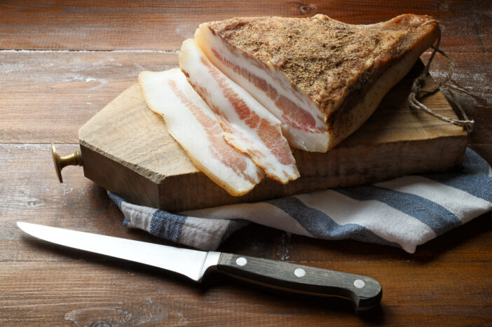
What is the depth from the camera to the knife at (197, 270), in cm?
75.0
